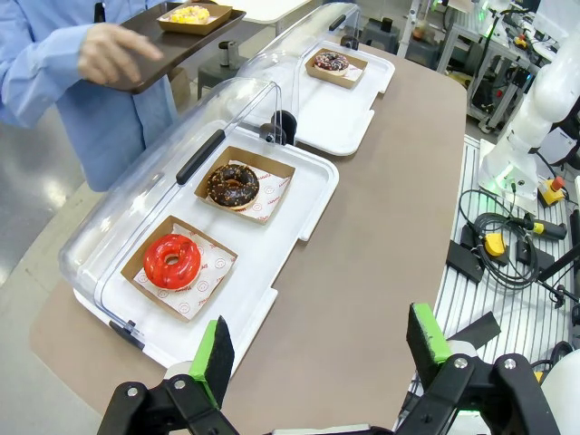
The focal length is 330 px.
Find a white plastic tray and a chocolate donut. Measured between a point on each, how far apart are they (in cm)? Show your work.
White plastic tray: pixel (245, 298), depth: about 48.8 cm
Chocolate donut: pixel (232, 185), depth: about 57.3 cm
Offset across the image: about 18.4 cm
Depth offset = 57.3 - 48.8 = 8.5 cm
Straight-line distance = sqrt(offset across the image^2 + depth offset^2) = sqrt(18.4^2 + 8.5^2) = 20.3 cm
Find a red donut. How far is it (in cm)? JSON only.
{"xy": [169, 275], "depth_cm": 46.5}
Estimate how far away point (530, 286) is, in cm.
69.1
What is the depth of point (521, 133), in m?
0.722
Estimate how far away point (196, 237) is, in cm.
53.0
